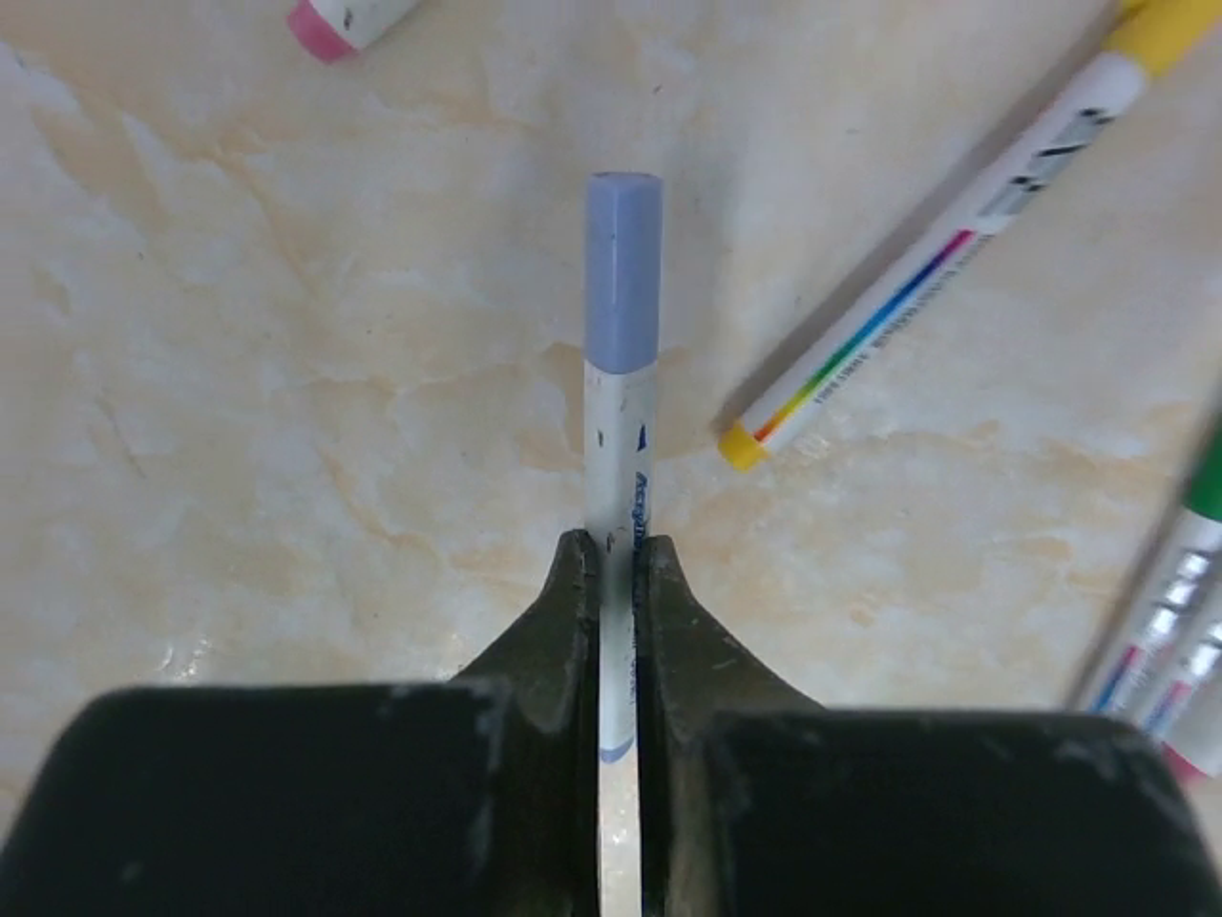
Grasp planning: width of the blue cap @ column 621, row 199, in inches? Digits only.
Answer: 0.4
